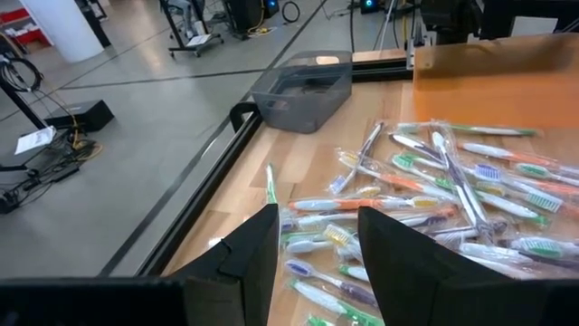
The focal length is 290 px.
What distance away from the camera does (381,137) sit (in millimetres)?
486

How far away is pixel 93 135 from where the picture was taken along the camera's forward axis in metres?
2.864

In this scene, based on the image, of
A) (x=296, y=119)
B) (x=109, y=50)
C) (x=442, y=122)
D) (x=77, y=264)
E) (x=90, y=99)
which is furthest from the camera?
(x=109, y=50)

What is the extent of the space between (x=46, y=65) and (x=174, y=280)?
6.813m

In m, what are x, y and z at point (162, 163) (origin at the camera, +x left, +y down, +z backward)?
(0.981, -0.016, -2.212)

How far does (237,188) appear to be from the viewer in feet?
1.532

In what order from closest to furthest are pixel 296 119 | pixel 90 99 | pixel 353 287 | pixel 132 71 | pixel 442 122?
pixel 353 287
pixel 442 122
pixel 296 119
pixel 90 99
pixel 132 71

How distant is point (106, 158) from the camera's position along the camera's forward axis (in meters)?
2.481

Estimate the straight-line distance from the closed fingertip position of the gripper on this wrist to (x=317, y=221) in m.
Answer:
0.258

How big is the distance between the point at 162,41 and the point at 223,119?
334.3cm

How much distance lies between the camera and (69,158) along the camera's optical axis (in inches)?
99.85

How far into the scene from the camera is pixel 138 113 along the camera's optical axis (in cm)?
303.2

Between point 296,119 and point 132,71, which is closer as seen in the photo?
point 296,119

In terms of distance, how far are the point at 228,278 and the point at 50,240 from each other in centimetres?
237.4

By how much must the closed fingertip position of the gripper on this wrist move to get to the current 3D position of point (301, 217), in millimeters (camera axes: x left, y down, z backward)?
(-2, 48, -266)

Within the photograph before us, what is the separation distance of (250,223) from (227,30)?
17.209 ft

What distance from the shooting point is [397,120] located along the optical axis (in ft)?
1.679

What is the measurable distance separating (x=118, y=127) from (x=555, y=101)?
3.251 metres

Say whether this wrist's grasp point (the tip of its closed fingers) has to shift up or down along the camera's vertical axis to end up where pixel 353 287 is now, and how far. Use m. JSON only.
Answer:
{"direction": "down", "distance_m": 0.107}

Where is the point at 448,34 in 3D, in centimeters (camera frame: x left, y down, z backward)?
(-29.8, -24.9, -55.3)

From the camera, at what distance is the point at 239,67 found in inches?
136.00

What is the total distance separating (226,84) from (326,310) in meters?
3.094

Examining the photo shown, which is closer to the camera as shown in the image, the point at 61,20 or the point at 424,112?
the point at 424,112

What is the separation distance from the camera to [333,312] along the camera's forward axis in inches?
11.27

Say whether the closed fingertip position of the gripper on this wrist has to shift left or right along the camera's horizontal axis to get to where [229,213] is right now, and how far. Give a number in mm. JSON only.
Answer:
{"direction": "left", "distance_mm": 102}

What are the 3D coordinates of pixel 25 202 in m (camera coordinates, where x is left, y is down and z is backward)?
(2.037, 0.282, -2.218)

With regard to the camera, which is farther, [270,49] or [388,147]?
[270,49]
